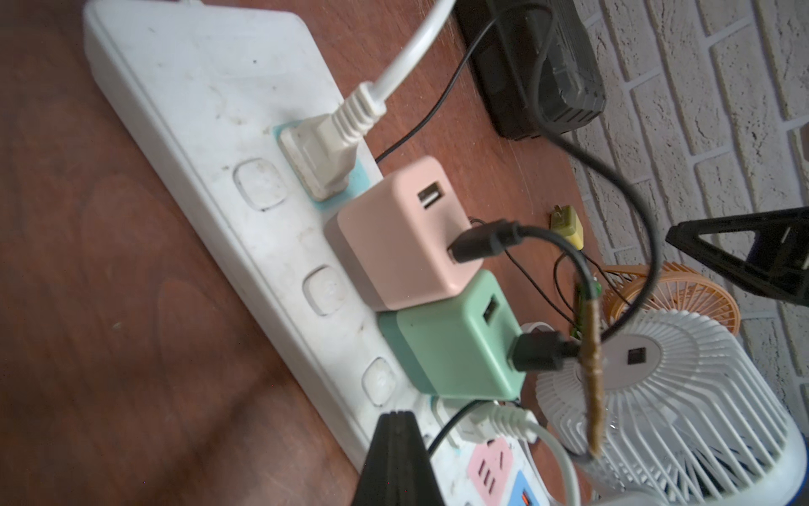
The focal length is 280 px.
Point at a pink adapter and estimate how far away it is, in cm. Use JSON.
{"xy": [392, 232], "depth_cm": 9.3}
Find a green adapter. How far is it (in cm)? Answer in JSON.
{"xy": [451, 338], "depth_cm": 9.2}
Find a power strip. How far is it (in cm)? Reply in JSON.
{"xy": [206, 76], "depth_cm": 9.6}
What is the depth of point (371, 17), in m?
0.196
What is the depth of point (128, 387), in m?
0.085
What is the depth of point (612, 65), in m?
0.500
